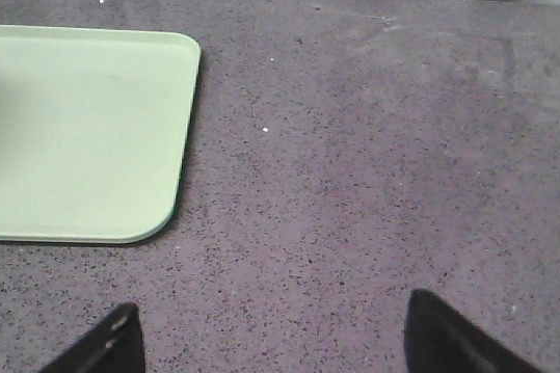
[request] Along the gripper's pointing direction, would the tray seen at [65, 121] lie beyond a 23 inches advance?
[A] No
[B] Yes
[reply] [A]
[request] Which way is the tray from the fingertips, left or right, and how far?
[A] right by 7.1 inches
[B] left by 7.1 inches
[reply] [B]
